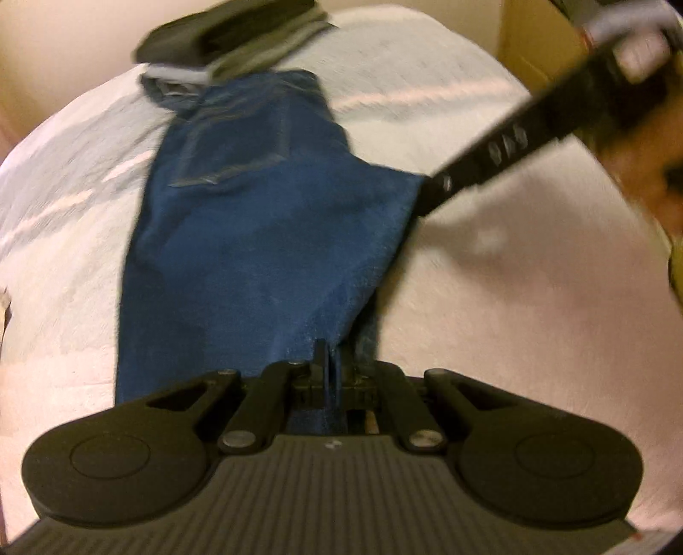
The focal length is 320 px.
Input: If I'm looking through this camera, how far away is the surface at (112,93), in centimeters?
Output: 46.2
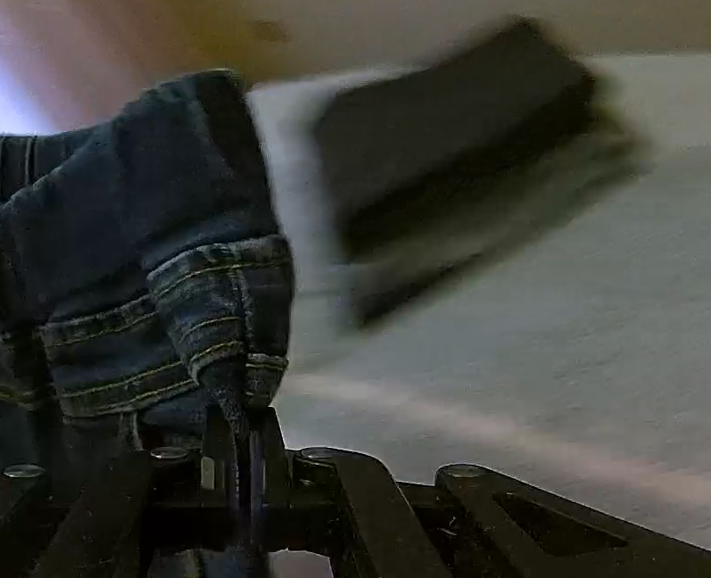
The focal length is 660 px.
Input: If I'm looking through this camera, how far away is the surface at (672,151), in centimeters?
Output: 59.4
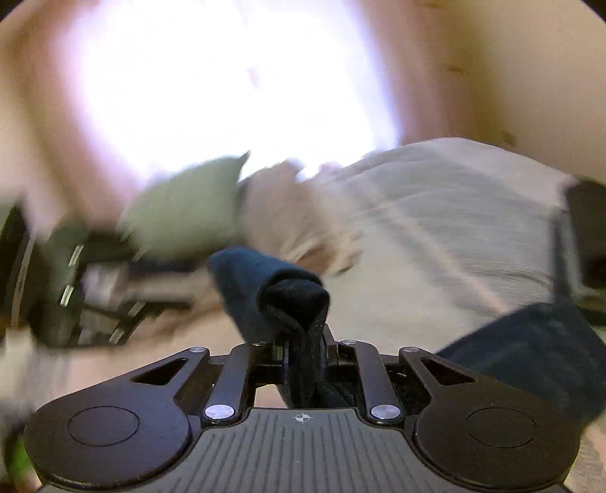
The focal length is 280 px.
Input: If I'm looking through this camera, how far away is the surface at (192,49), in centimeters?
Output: 118.5
